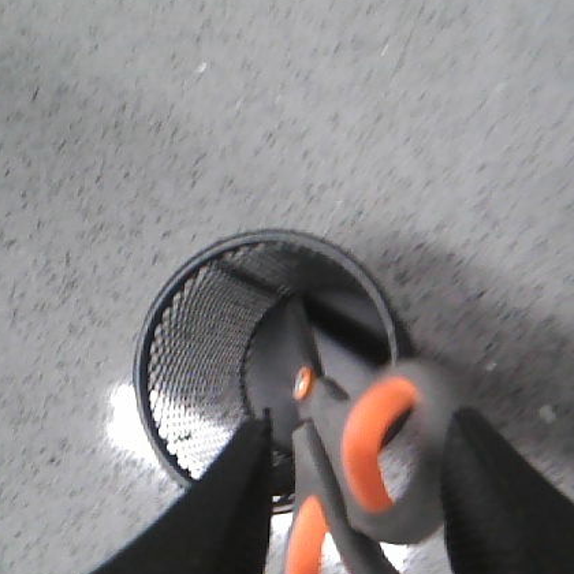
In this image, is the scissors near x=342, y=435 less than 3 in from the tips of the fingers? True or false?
True.
